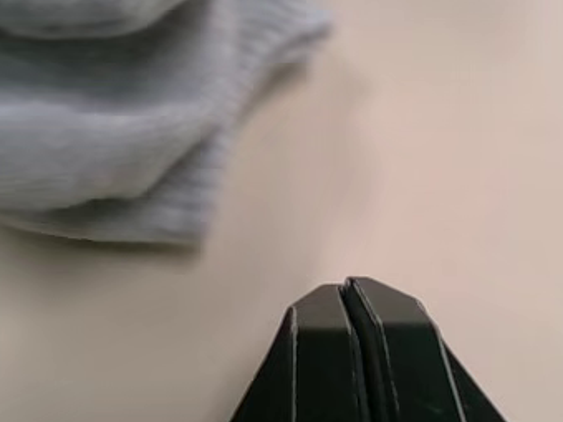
Operator: I want to know how far point column 81, row 5 is from point column 113, row 174. Report lengths in inches. Use a full sentence.
Robot: The vector from point column 81, row 5 to point column 113, row 174 has a length of 1.0 inches.
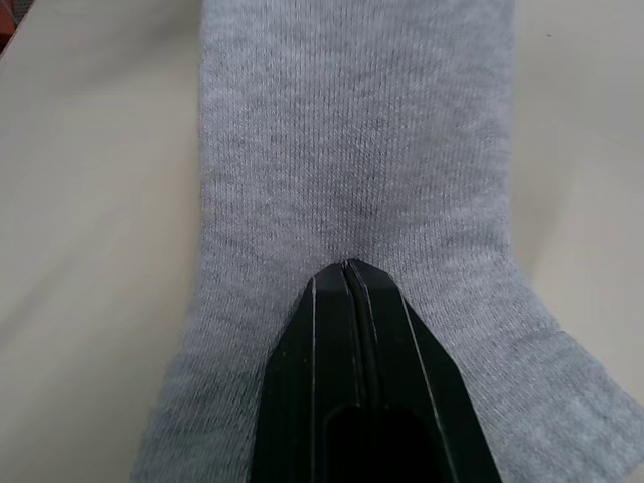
Operator: I want to know how far point column 415, row 183 is from point column 454, row 105. Report lengths in inches. Use a full sentence.
Robot: The vector from point column 415, row 183 to point column 454, row 105 has a length of 0.8 inches.
